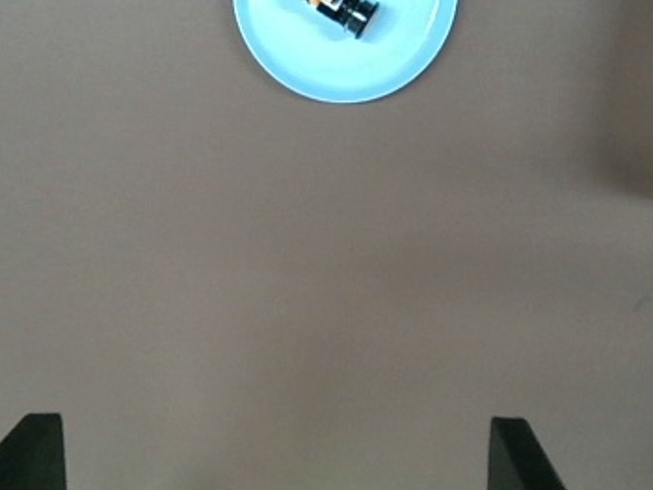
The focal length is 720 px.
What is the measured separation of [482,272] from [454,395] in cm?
12.5

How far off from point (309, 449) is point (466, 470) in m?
0.15

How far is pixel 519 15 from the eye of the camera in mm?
598

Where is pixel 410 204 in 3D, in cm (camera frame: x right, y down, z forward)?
(7.5, -3.8, 64.8)

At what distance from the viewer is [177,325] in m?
0.68

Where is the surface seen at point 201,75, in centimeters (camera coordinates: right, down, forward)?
(-10.8, -14.7, 61.5)

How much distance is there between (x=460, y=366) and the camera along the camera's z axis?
27.32 inches

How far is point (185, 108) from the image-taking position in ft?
2.05

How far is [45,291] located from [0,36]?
0.767ft

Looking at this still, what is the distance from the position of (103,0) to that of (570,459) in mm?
610

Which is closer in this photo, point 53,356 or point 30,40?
point 30,40

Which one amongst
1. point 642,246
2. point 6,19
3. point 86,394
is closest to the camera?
point 6,19

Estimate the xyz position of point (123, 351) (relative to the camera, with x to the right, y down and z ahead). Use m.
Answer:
(-0.192, 0.099, 0.692)

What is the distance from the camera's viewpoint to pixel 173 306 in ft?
2.23

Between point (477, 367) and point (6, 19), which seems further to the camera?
point (477, 367)

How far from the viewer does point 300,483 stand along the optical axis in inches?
28.86

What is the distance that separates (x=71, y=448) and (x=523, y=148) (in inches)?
20.44

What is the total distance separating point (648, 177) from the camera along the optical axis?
63.9cm

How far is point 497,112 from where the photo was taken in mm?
623

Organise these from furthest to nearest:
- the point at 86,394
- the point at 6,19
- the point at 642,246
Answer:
the point at 86,394 → the point at 642,246 → the point at 6,19

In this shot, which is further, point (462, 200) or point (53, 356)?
point (53, 356)

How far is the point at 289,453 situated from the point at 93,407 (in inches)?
7.68

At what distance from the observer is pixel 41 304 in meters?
0.68
